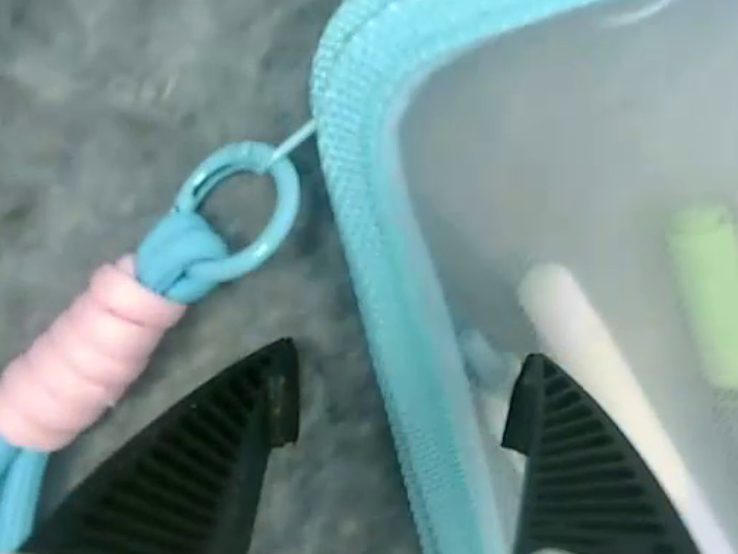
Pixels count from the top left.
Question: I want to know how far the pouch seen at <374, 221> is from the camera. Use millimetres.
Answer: 111 mm.

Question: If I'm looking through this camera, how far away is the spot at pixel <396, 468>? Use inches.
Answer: 5.2 in.

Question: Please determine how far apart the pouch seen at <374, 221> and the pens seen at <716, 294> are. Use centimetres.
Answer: 7.4 cm.

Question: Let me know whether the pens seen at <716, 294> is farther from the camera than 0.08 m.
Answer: Yes.

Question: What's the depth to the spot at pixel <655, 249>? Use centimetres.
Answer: 13.0 cm.

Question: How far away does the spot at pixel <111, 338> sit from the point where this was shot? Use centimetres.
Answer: 10.0 cm.

